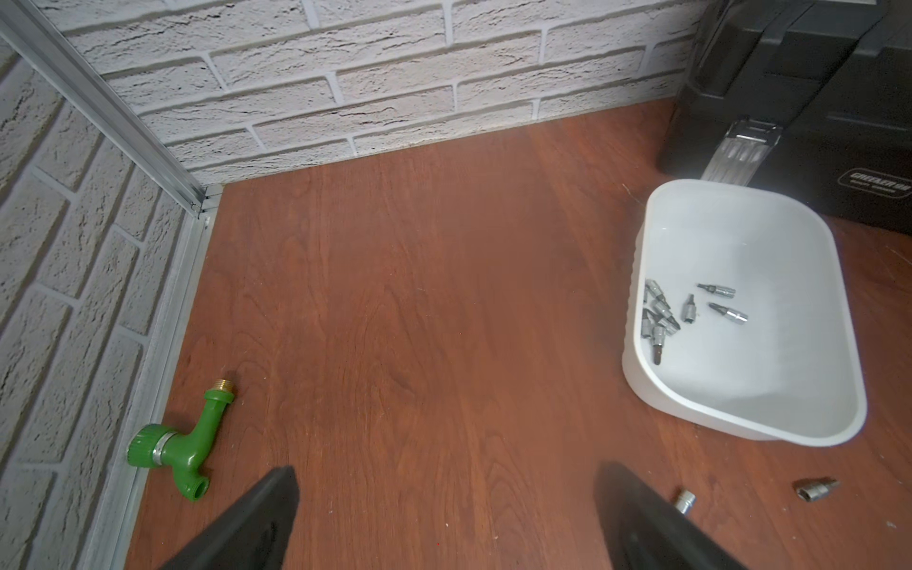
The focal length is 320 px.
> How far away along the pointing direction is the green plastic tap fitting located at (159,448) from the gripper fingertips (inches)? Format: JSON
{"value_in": 6.1}
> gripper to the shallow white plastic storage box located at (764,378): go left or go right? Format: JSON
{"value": "right"}
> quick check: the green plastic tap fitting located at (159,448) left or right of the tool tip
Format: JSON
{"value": "left"}
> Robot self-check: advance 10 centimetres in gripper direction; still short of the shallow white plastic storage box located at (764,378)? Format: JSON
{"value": true}
